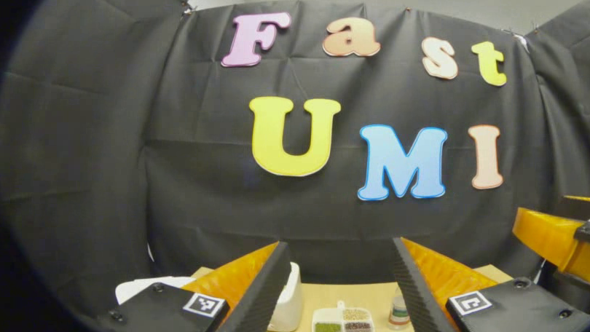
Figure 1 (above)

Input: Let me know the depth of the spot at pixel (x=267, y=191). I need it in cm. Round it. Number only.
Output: 74
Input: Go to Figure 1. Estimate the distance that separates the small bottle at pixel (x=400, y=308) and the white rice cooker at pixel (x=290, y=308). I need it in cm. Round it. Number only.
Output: 25
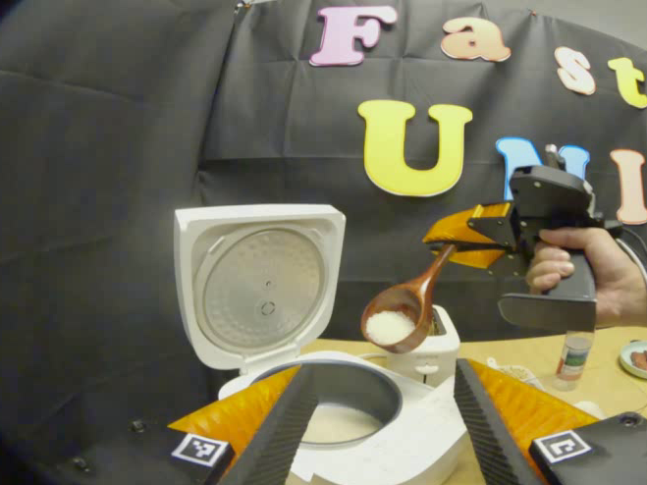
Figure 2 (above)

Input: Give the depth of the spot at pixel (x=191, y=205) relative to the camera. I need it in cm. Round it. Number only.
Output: 89
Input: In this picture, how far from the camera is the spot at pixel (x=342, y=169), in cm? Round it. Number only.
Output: 89
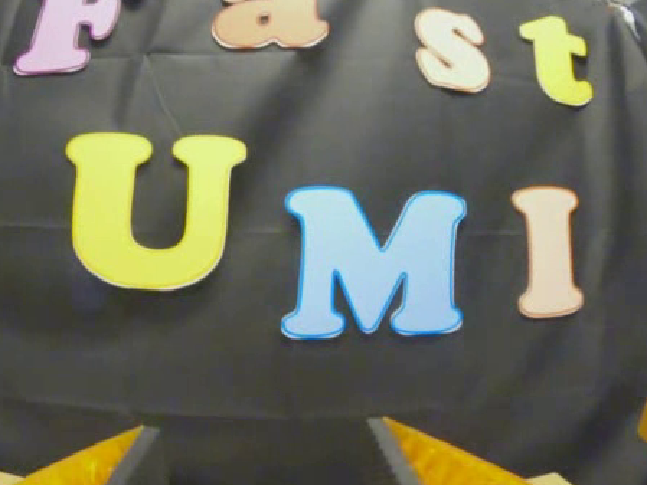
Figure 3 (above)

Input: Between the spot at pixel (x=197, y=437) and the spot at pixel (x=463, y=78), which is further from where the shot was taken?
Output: spot at pixel (x=463, y=78)
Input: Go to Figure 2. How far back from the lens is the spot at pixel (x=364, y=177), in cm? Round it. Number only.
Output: 89
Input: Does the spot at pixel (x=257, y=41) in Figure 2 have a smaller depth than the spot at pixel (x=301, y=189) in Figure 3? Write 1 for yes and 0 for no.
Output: 0
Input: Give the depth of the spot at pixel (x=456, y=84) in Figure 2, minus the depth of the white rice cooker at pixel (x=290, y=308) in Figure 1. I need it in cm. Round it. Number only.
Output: 36
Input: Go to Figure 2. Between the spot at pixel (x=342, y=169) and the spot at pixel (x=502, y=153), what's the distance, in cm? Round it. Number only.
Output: 50
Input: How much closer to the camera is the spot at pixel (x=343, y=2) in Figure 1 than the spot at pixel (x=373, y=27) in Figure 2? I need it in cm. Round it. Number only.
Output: 13
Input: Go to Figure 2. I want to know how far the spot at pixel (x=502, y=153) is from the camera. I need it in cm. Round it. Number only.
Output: 82
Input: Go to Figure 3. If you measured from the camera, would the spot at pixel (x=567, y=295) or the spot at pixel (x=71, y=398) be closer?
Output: spot at pixel (x=71, y=398)
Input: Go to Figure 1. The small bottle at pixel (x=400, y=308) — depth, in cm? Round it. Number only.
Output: 40
